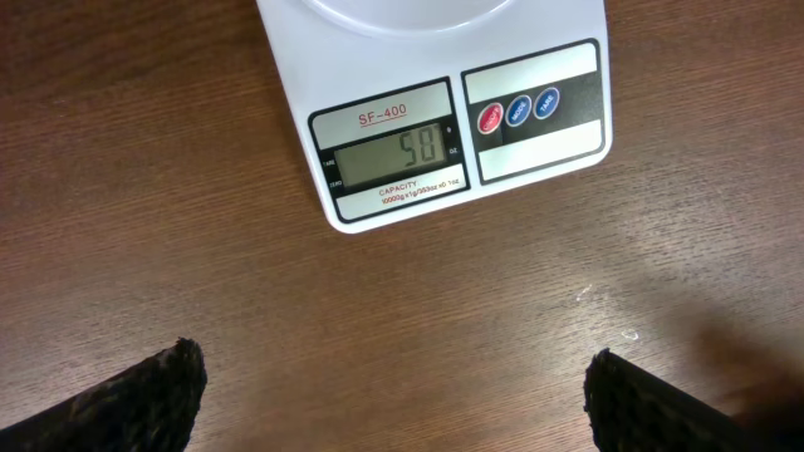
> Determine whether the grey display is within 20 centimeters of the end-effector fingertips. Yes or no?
Yes
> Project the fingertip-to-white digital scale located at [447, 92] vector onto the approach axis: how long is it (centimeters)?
12.8
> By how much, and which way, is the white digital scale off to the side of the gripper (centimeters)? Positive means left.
-2.1
